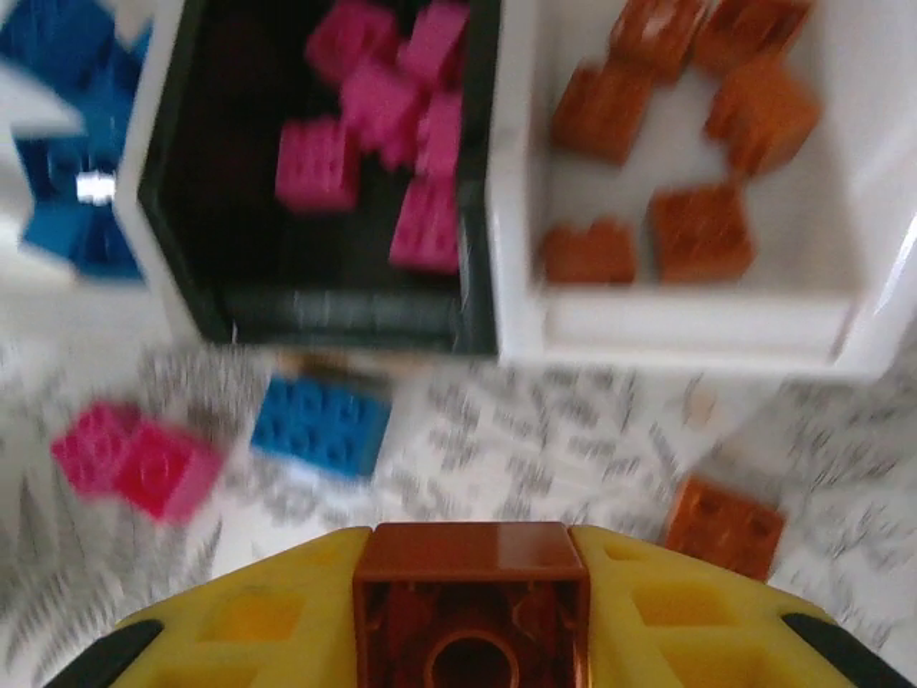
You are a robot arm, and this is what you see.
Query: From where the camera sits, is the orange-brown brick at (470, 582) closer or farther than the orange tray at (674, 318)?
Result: closer
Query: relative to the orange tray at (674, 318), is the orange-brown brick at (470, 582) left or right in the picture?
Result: left
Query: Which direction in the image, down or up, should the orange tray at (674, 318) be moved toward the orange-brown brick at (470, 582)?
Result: down
